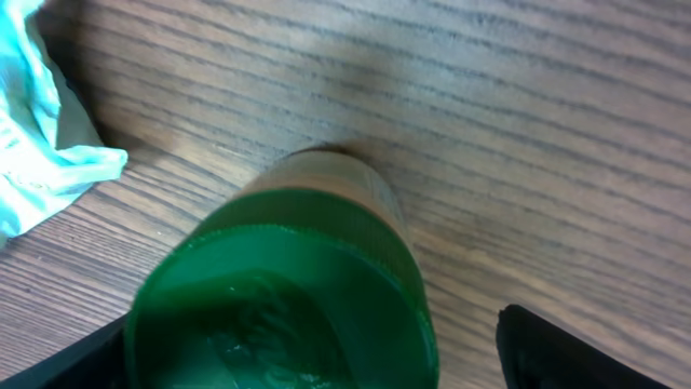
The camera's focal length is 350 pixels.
the green-lidded jar at column 282, row 303 depth estimate - 7 centimeters
the green-lidded jar at column 282, row 303 left-right offset from the fingertips - left 1 centimeter
Up/down to aim the gripper at the green-lidded jar at column 282, row 303 (camera frame) - up
